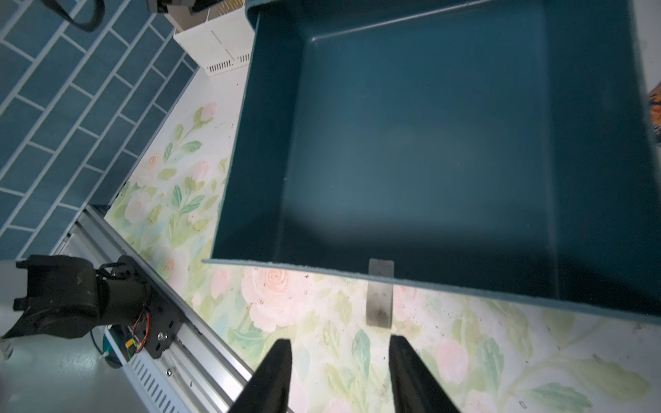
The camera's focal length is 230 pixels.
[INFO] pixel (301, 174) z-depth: 181 mm
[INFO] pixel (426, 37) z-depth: 168 mm
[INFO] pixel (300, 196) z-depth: 177 mm
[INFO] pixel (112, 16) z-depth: 458 mm
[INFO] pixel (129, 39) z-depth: 491 mm
